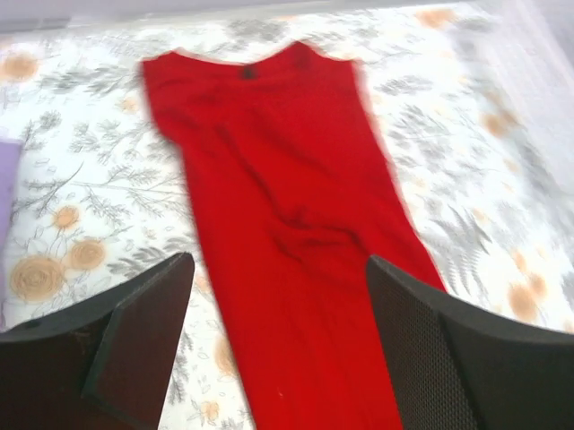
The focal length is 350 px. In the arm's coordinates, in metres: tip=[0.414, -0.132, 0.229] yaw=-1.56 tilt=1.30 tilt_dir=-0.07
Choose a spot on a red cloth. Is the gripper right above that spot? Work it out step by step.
Red cloth: at (296, 202)
Where the gripper would land: (216, 322)
Error right in the picture ~ 0.075 m
Error up in the picture ~ 0.129 m
Picture right, in the arm's axes = (cos(yaw), sin(yaw)) = (cos(-1.56), sin(-1.56)) = (0.011, -1.000)
Picture up, in the arm's axes = (-sin(yaw), cos(yaw)) = (1.000, 0.011)
Move = error right * picture right + error up * picture up = 0.075 * (0.011, -1.000) + 0.129 * (1.000, 0.011) = (0.130, -0.074) m
Goal = tip + move = (0.414, -0.132) + (0.130, -0.074) = (0.544, -0.206) m
Length of the move = sqrt(0.130**2 + (-0.074)**2) = 0.150 m
Lined up (within 0.02 m)? 0.150 >= 0.02, so no
